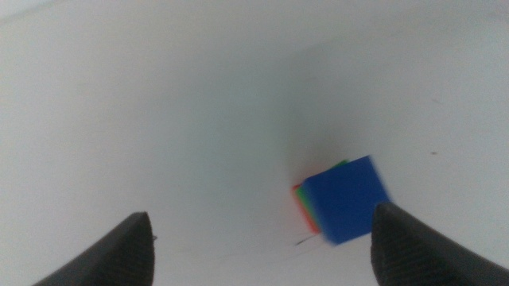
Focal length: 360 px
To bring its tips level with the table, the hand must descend 0.277m.
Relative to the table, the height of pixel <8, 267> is 0.000m.
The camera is 0.399m above the table.
